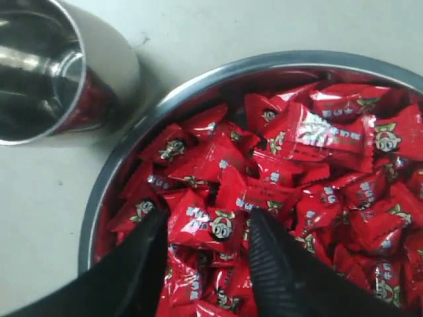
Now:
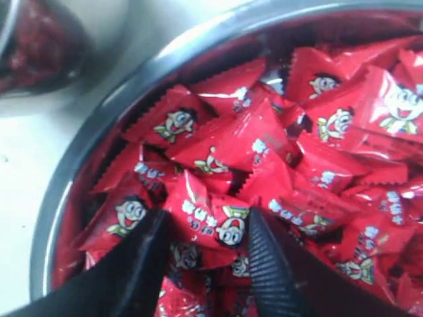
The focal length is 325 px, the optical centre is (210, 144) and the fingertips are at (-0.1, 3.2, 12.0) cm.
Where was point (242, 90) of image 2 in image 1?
[213, 125]
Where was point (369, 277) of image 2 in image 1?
[311, 247]
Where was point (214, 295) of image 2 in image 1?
[207, 271]
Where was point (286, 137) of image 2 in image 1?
[243, 155]
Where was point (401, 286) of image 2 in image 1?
[337, 254]
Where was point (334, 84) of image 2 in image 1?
[275, 115]
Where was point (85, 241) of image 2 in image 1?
[115, 226]
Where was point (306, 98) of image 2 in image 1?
[262, 126]
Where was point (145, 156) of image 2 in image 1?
[154, 171]
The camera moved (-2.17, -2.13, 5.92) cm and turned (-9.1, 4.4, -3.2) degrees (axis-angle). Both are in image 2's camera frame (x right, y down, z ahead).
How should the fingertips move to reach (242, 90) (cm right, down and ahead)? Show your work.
Same point in image 1: (213, 125)
Lens distortion: small
Without the rotation = (213, 125) rotated by (9.1, -4.4, 3.2) degrees = (190, 72)
Disparity in x = 190 - 242 = -52 px
Pixels from centre = 190 - 210 = -20 px
Depth = (focal length · move right - pixels from centre · move ahead) / disparity = (325 · (-2.17) - (-20) · 5.92) / (-52) = (-705.25 - (-118.4)) / (-52) = -586.85 / (-52) = 11.3 cm
Right of the camera = (x - centre x) · depth / focal length = (242 - 210) · 11.3 / 325 = 1.1 cm
Down from the camera = (y - centre y) · depth / focal length = (90 - 144) · 11.3 / 325 = -1.9 cm
Offset = (right, down, depth) - fingertips = (1.1, -1.9, 11.3) - (-0.1, 3.2, 12.0) = (1.2, -5.1, -0.7) cm
Would the fingertips close on that exact spot? no
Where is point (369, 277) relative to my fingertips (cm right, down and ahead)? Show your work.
Same point in image 1: (311, 247)
Lens distortion: small
Without the rotation = (311, 247) rotated by (9.1, -4.4, 3.2) degrees = (277, 195)
Disparity in x = 277 - 369 = -92 px
Pixels from centre = 277 - 210 = 67 px
Depth = (focal length · move right - pixels from centre · move ahead) / disparity = (325 · (-2.17) - 67 · 5.92) / (-92) = (-705.25 - 396.64) / (-92) = -1101.89 / (-92) = 12.0 cm
Right of the camera = (x - centre x) · depth / focal length = (369 - 210) · 12.0 / 325 = 5.9 cm
Down from the camera = (y - centre y) · depth / focal length = (277 - 144) · 12.0 / 325 = 4.9 cm
Offset = (right, down, depth) - fingertips = (5.9, 4.9, 12.0) - (-0.1, 3.2, 12.0) = (6.0, 1.7, 0.0) cm
Would the fingertips close on that exact spot? no
